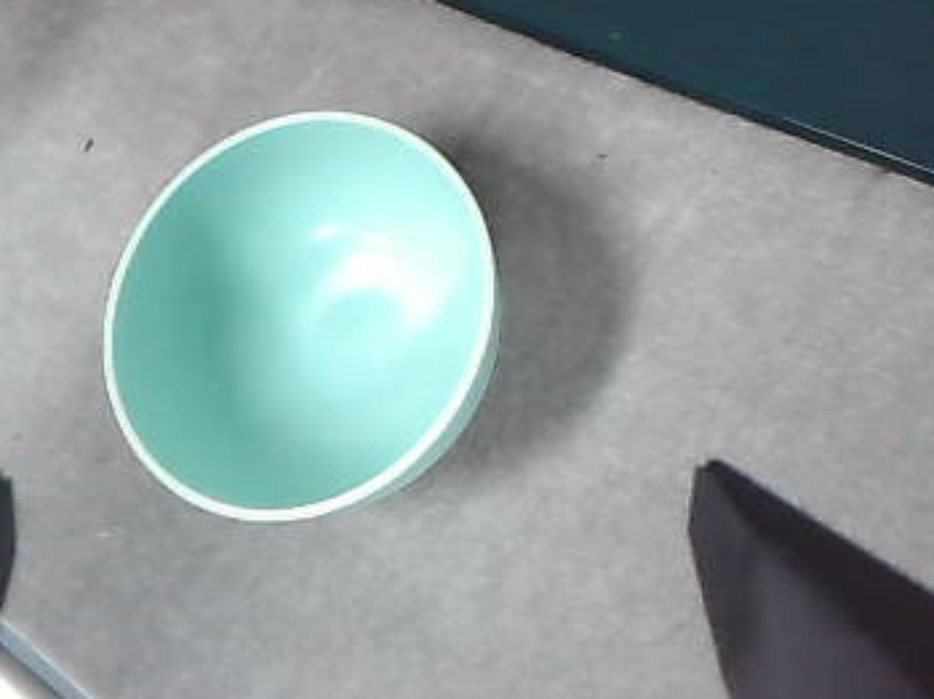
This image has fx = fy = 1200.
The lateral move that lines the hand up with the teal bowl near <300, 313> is 1.8cm left.
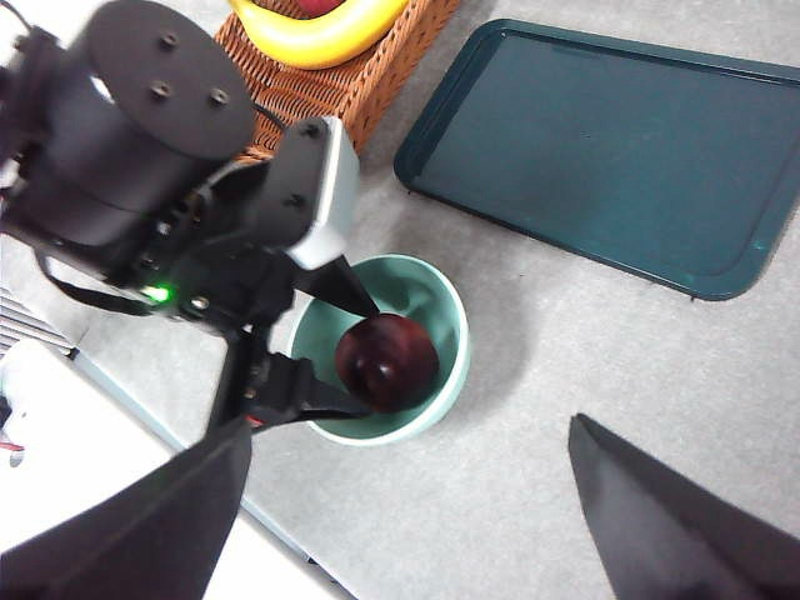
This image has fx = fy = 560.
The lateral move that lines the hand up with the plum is 1.4cm left.
